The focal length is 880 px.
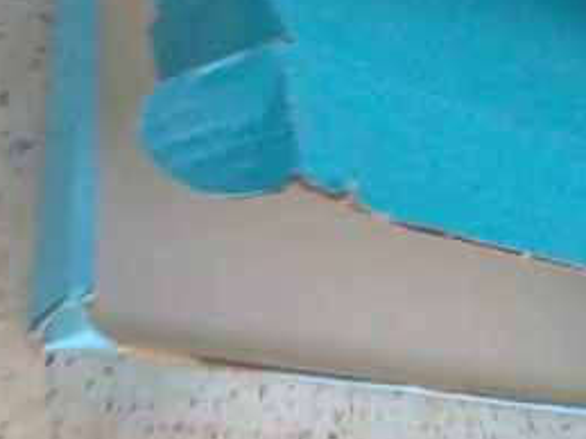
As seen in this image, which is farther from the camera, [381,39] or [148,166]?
[148,166]

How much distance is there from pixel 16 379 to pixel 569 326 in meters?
0.176

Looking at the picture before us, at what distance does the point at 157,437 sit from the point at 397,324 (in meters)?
0.079

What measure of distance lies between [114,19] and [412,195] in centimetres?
12.4

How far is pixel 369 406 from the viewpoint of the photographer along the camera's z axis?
0.228 m

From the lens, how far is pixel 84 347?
18.2 centimetres

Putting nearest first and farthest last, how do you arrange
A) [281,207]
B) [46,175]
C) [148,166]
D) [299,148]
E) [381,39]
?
[299,148], [381,39], [46,175], [148,166], [281,207]

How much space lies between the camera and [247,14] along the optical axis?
0.134 metres

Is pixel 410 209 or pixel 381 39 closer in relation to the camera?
pixel 410 209

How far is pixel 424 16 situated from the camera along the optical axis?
172 mm

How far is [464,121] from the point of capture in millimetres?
140

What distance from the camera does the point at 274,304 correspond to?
220 millimetres

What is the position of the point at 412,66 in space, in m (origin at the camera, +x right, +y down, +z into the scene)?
(0.019, -0.024, 0.144)

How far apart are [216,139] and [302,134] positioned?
17mm

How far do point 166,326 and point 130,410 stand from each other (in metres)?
0.021

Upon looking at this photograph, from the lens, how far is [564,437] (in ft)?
0.873

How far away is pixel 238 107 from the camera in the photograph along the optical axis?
0.124 meters

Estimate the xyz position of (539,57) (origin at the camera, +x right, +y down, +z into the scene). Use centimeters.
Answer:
(5.1, -3.4, 19.3)

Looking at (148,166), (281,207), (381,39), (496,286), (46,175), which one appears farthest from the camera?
(496,286)

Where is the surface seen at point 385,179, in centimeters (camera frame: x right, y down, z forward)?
(1.2, -0.5, 12.0)

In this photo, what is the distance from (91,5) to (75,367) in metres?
0.080

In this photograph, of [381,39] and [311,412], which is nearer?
[381,39]

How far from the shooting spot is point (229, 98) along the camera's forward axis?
4.95 inches
